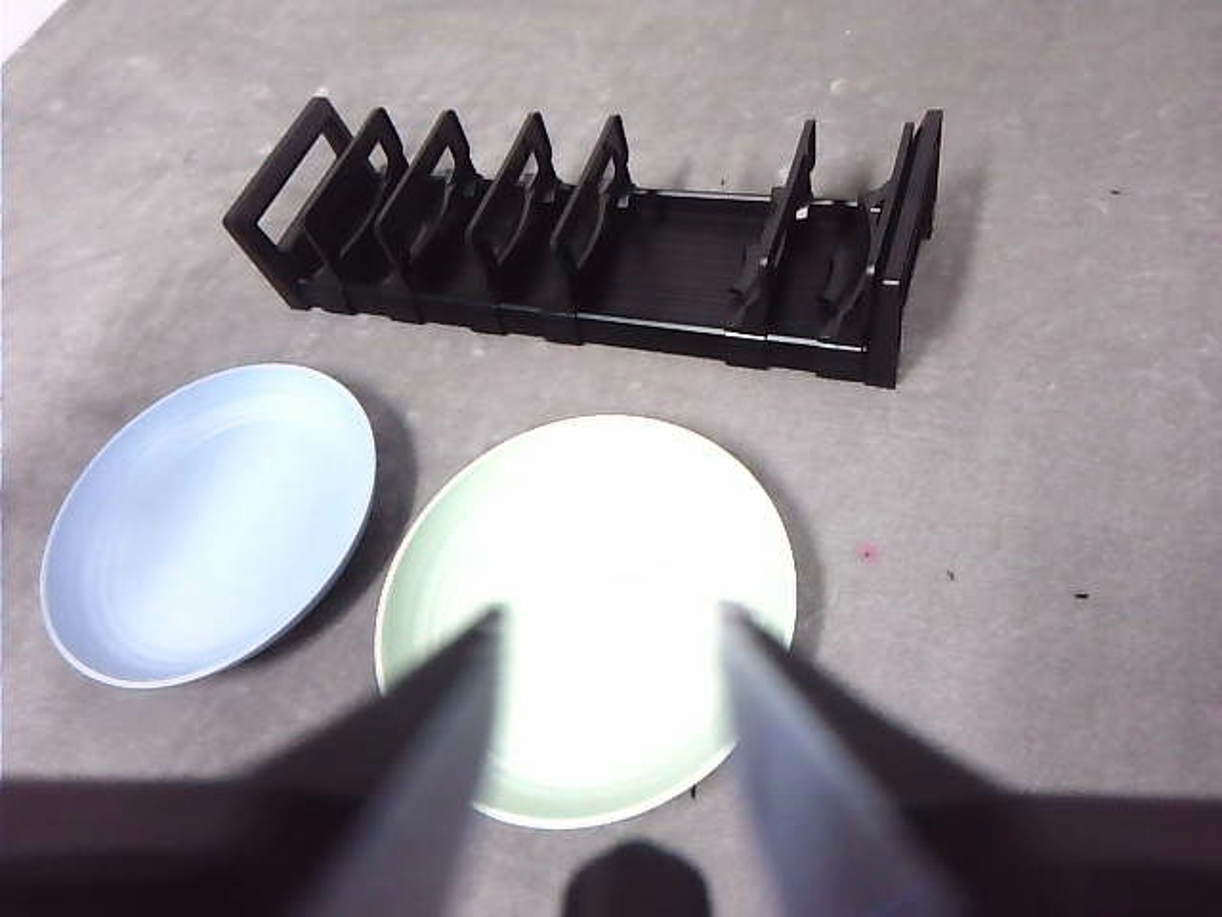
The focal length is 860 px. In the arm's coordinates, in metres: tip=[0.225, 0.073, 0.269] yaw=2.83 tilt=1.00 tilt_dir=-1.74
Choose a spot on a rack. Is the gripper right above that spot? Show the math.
Rack: pixel (594, 237)
Spot straight below the gripper: (756, 896)
Offset right in the picture ~ -0.064 m
Offset up in the picture ~ 0.350 m
Picture right, in the arm's axes = (cos(yaw), sin(yaw)) = (cos(2.83), sin(2.83)) = (-0.952, 0.307)
Picture up, in the arm's axes = (-sin(yaw), cos(yaw)) = (-0.307, -0.952)
Move = offset right * picture right + offset up * picture up = -0.064 * (-0.952, 0.307) + 0.350 * (-0.307, -0.952) = (-0.047, -0.353) m
Target = tip + move = (0.225, 0.073) + (-0.047, -0.353) = (0.178, -0.280) m
Distance to move = sqrt((-0.047)**2 + (-0.353)**2) = 0.356 m
Lined up (within 0.02 m)? 0.356 >= 0.02, so no
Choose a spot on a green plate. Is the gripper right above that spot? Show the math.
Green plate: pixel (594, 602)
Spot straight below the gripper: (756, 896)
Offset right in the picture ~ -0.068 m
Offset up in the picture ~ 0.130 m
Picture right, in the arm's axes = (cos(yaw), sin(yaw)) = (cos(2.83), sin(2.83)) = (-0.952, 0.307)
Picture up, in the arm's axes = (-sin(yaw), cos(yaw)) = (-0.307, -0.952)
Move = offset right * picture right + offset up * picture up = -0.068 * (-0.952, 0.307) + 0.130 * (-0.307, -0.952) = (0.025, -0.145) m
Target = tip + move = (0.225, 0.073) + (0.025, -0.145) = (0.250, -0.072) m
Distance to move = sqrt(0.025**2 + (-0.145)**2) = 0.147 m
Lined up (within 0.02 m)? 0.147 >= 0.02, so no
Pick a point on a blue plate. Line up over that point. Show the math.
Blue plate: pixel (201, 518)
Spot straight below the gripper: (756, 896)
Offset right in the picture ~ -0.307 m
Offset up in the picture ~ 0.205 m
Picture right, in the arm's axes = (cos(yaw), sin(yaw)) = (cos(2.83), sin(2.83)) = (-0.952, 0.307)
Picture up, in the arm's axes = (-sin(yaw), cos(yaw)) = (-0.307, -0.952)
Move = offset right * picture right + offset up * picture up = -0.307 * (-0.952, 0.307) + 0.205 * (-0.307, -0.952) = (0.229, -0.289) m
Target = tip + move = (0.225, 0.073) + (0.229, -0.289) = (0.454, -0.216) m
Distance to move = sqrt(0.229**2 + (-0.289)**2) = 0.369 m
Lined up already (within 0.02 m)? 0.369 >= 0.02, so no
